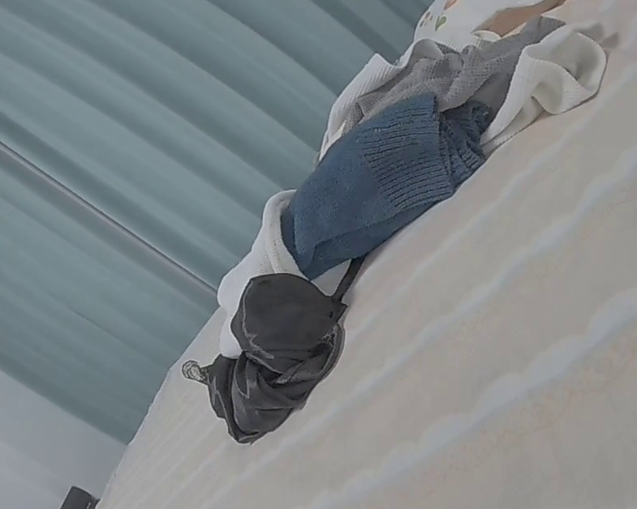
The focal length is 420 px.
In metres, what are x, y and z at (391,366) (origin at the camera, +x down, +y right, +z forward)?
(0.067, 0.045, 0.247)

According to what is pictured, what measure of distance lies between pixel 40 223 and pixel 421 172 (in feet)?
6.901

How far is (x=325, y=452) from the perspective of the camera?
23.9cm

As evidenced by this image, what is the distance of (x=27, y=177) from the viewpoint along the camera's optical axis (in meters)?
1.795

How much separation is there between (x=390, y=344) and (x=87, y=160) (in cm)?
186.5

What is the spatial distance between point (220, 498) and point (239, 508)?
0.056 meters

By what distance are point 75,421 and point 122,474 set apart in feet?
6.181

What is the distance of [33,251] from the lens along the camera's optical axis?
1980 mm

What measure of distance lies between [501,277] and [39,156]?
6.861 ft

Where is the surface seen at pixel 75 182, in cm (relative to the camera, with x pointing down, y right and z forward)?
(-37.0, -107.8, 179.2)

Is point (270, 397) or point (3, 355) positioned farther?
point (3, 355)

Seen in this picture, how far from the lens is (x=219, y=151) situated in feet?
5.507

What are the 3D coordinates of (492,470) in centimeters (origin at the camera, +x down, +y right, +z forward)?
(7.6, 6.5, 13.3)

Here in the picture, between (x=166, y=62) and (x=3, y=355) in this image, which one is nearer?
(x=166, y=62)

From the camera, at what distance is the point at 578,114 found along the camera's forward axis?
0.852ft

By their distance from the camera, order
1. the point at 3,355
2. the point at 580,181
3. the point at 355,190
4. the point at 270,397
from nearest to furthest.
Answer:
the point at 580,181
the point at 270,397
the point at 355,190
the point at 3,355

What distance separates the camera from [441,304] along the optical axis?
0.249 meters

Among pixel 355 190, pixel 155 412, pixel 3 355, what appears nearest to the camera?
pixel 355 190

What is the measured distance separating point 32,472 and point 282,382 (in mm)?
2892

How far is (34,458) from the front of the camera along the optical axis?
2171mm

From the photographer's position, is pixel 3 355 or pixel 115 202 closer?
pixel 115 202

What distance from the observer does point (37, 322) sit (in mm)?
2207

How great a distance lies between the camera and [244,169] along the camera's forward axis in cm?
170.1
